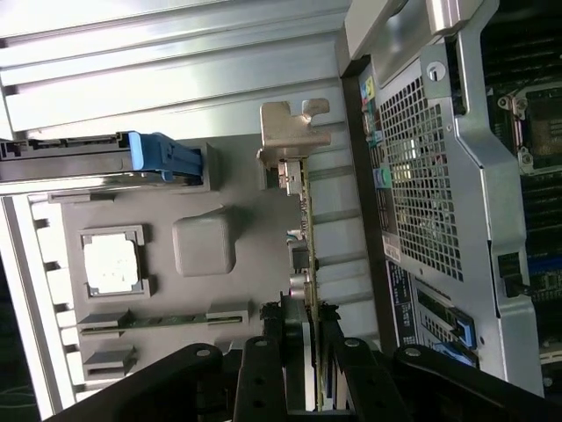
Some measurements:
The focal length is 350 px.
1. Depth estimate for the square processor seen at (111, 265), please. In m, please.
0.295 m
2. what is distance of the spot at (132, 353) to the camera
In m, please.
0.312 m
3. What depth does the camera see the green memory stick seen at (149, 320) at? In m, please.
0.307 m
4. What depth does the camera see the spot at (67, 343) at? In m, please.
0.322 m
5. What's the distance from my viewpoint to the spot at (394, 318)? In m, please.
0.307 m
